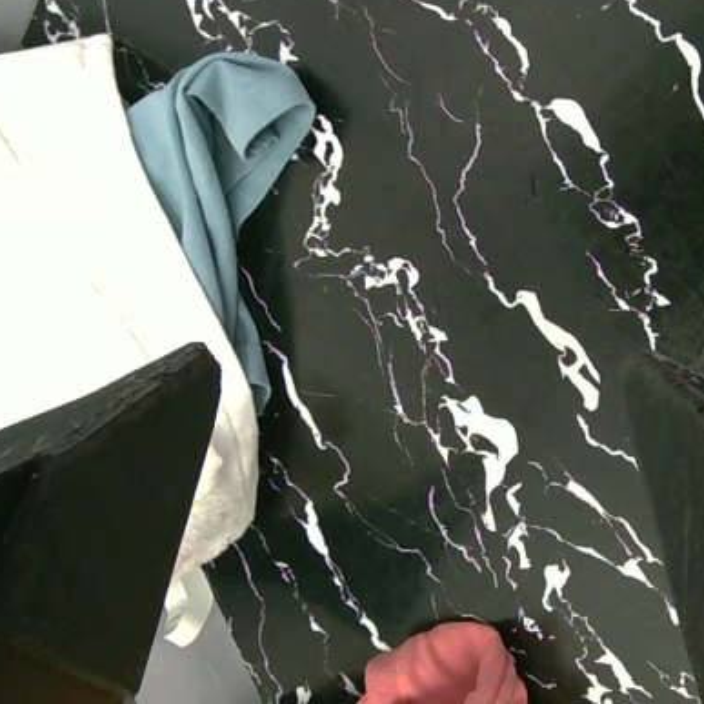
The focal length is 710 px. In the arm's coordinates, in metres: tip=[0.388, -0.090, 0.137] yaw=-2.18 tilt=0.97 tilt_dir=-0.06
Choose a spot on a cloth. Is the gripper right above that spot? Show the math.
Cloth: pixel (459, 663)
Going straight down, the gripper lands at: (637, 308)
Error right in the picture ≈ -0.067 m
Error up in the picture ≈ -0.155 m
Picture right, in the arm's axes = (cos(yaw), sin(yaw)) = (cos(-2.18), sin(-2.18)) = (-0.572, -0.820)
Picture up, in the arm's axes = (-sin(yaw), cos(yaw)) = (0.820, -0.572)
Move = error right * picture right + error up * picture up = -0.067 * (-0.572, -0.820) + (-0.155) * (0.820, -0.572) = (-0.089, 0.144) m
Target = tip + move = (0.388, -0.090) + (-0.089, 0.144) = (0.299, 0.054) m
Distance to move = sqrt((-0.089)^2 + 0.144^2) = 0.169 m
Lined up (within 0.02 m)? 0.169 >= 0.02, so no
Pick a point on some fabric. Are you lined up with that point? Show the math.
Fabric: pixel (15, 253)
Going straight down, the gripper lands at: (637, 308)
Error right in the picture ≈ -0.302 m
Error up in the picture ≈ 0.010 m
Picture right, in the arm's axes = (cos(yaw), sin(yaw)) = (cos(-2.18), sin(-2.18)) = (-0.572, -0.820)
Picture up, in the arm's axes = (-sin(yaw), cos(yaw)) = (0.820, -0.572)
Move = error right * picture right + error up * picture up = -0.302 * (-0.572, -0.820) + 0.010 * (0.820, -0.572) = (0.181, 0.242) m
Target = tip + move = (0.388, -0.090) + (0.181, 0.242) = (0.569, 0.152) m
Distance to move = sqrt(0.181^2 + 0.242^2) = 0.302 m
Lined up (within 0.02 m)? 0.302 >= 0.02, so no
